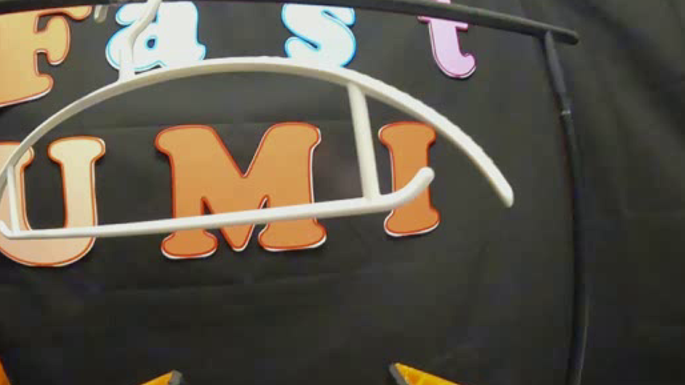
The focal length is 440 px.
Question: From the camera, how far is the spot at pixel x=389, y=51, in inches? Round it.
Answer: 47 in

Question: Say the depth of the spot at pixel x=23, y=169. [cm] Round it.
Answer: 76 cm

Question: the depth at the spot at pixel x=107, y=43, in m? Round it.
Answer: 0.88 m

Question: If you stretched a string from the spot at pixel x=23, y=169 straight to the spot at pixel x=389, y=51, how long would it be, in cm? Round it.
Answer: 105 cm

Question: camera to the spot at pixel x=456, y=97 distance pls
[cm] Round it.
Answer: 123 cm

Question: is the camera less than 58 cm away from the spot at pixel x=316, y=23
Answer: no

